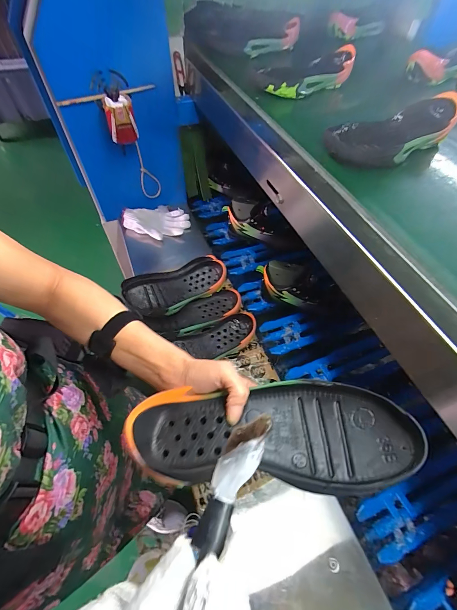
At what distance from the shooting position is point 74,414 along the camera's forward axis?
0.372 metres

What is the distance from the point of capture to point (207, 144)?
0.897m

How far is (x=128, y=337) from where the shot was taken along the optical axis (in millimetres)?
352

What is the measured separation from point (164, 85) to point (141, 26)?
0.115 m

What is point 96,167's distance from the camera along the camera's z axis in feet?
2.728

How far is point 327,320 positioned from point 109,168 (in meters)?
0.741

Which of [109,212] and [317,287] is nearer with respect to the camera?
[317,287]

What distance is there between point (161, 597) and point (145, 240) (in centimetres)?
87.1

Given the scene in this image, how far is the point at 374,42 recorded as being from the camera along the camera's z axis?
2.677 ft

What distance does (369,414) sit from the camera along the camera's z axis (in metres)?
0.263

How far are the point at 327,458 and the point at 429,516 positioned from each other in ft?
1.539

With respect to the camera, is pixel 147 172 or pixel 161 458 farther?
pixel 147 172

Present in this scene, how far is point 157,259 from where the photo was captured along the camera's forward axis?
3.123 ft

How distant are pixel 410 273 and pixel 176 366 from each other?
285 millimetres

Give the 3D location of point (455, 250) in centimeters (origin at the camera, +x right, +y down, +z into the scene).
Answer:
(27.3, -6.5, 34.8)

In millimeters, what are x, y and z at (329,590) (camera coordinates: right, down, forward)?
(158, 447, 455)

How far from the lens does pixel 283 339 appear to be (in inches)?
28.92

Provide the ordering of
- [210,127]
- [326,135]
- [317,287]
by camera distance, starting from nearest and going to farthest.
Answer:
[326,135], [317,287], [210,127]

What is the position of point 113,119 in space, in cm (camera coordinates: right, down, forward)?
(-26.9, -43.5, 68.0)

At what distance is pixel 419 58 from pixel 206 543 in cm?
88.7

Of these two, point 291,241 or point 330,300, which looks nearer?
point 330,300

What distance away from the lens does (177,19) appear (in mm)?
674

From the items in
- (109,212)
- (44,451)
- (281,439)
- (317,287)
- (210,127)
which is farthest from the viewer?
(109,212)
